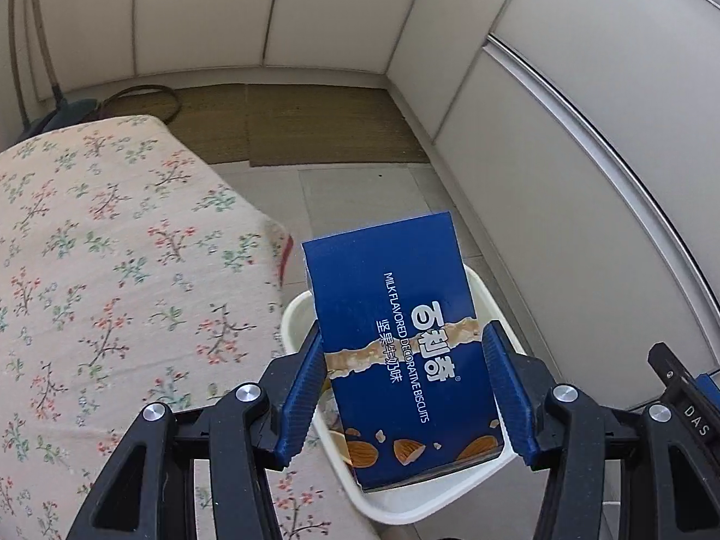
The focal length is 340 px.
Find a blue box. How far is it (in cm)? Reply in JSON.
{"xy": [402, 333], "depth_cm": 10.4}
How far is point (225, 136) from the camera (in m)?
0.726
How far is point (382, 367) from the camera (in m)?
0.101
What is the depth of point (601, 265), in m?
0.461
